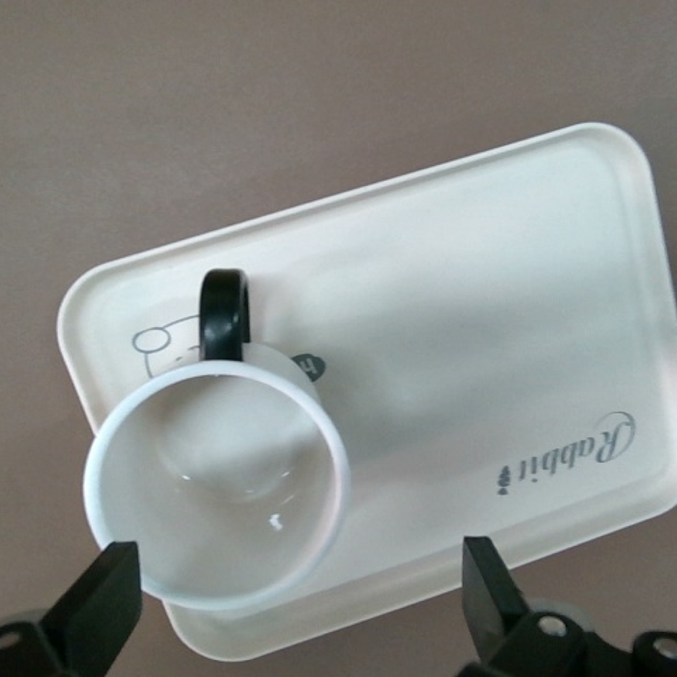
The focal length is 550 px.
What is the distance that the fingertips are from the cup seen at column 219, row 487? roughly 5.2 in
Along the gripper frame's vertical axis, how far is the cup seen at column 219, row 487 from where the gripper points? down by 0.9 in
